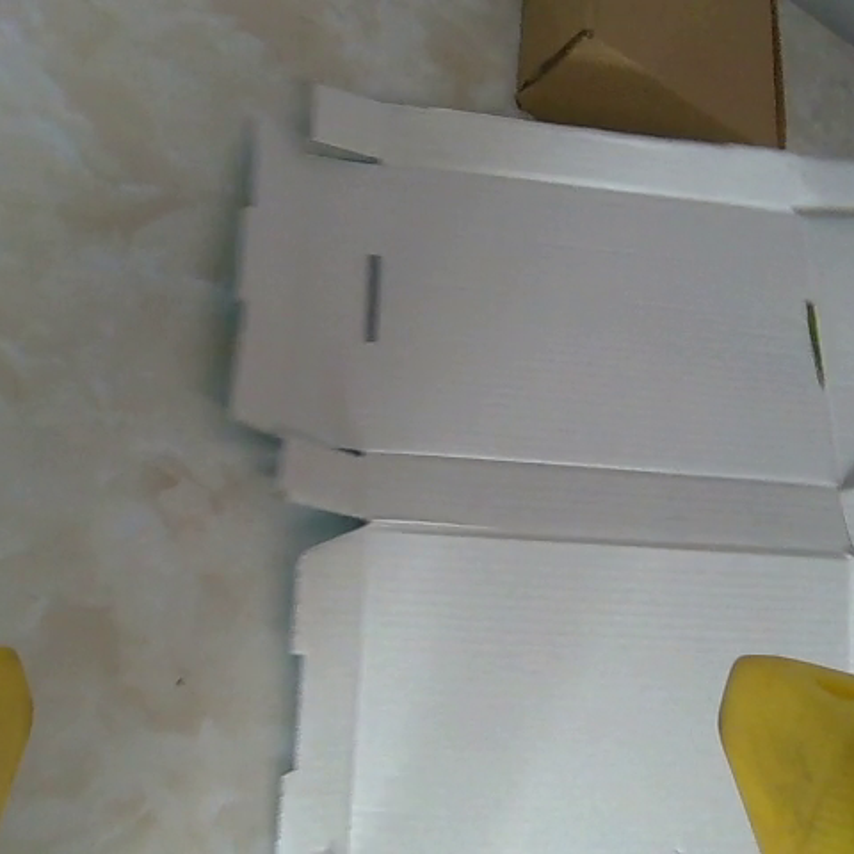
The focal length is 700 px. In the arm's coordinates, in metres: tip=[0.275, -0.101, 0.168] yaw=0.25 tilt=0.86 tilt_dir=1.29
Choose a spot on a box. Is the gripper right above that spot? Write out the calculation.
Box: at (687, 70)
Spot straight below the gripper: (126, 645)
Offset right in the image ≈ 0.241 m
Offset up in the image ≈ 0.284 m
Image right, in the arm's axes = (cos(yaw), sin(yaw)) = (cos(0.25), sin(0.25)) = (0.969, 0.247)
Image up, in the arm's axes = (-sin(yaw), cos(yaw)) = (-0.247, 0.969)
Move = offset right · image right + offset up · image up = 0.241 · (0.969, 0.247) + 0.284 · (-0.247, 0.969) = (0.163, 0.335) m
New position = tip + move = (0.275, -0.101) + (0.163, 0.335) = (0.438, 0.234) m
Length of the move = √(0.163² + 0.335²) = 0.373 m
Lined up (within 0.02 m)? 0.373 ≥ 0.02, so no
